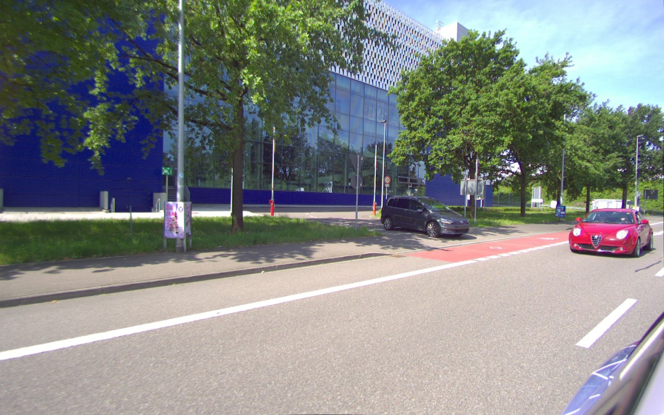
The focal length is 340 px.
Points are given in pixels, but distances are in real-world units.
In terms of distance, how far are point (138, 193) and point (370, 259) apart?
68.6ft

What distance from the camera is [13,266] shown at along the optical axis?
259 inches

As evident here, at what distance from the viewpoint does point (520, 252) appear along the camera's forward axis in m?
10.9

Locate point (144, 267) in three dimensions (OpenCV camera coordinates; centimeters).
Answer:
(-375, 125, 703)

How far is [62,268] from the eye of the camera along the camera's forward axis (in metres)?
6.64

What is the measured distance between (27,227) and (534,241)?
1957 centimetres

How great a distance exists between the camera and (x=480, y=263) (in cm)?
875

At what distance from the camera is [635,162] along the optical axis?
53391 mm

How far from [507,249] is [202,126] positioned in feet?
41.5

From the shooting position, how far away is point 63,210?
20715 millimetres

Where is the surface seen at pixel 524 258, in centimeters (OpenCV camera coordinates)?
(546, 147, 953)

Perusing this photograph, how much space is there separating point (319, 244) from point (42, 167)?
20.0 meters

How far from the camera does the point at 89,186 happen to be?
73.2 feet

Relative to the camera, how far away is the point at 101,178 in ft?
74.6

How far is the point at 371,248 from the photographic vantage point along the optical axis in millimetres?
10572

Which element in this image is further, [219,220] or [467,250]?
[219,220]

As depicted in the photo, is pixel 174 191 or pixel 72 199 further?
pixel 174 191

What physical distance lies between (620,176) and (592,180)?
9.67 m

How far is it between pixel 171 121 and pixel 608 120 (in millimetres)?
42581

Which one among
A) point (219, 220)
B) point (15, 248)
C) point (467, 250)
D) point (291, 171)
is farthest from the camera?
point (291, 171)

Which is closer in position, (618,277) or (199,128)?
(618,277)

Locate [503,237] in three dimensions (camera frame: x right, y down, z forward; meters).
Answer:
(7.97, 1.45, 15.51)

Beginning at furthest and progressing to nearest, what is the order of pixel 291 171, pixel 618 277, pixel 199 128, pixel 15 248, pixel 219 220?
1. pixel 291 171
2. pixel 219 220
3. pixel 199 128
4. pixel 15 248
5. pixel 618 277
